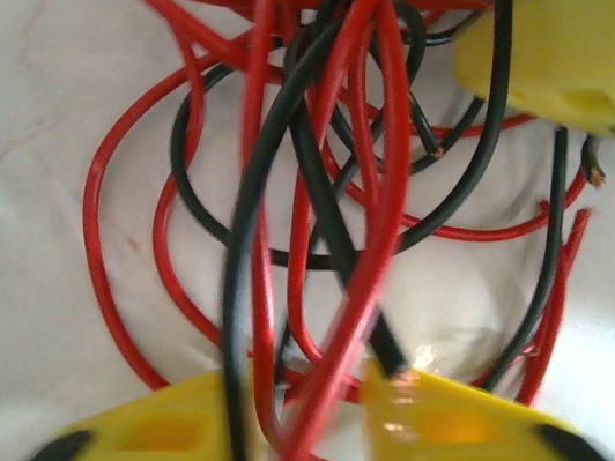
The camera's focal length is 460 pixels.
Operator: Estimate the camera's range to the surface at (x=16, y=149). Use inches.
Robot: 4.0 in
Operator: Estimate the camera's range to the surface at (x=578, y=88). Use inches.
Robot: 3.2 in
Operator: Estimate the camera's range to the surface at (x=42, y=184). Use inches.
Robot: 4.0 in
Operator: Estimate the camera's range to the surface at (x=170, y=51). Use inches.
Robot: 4.5 in
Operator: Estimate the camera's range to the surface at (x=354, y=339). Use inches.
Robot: 2.4 in
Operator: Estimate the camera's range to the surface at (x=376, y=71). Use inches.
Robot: 4.9 in
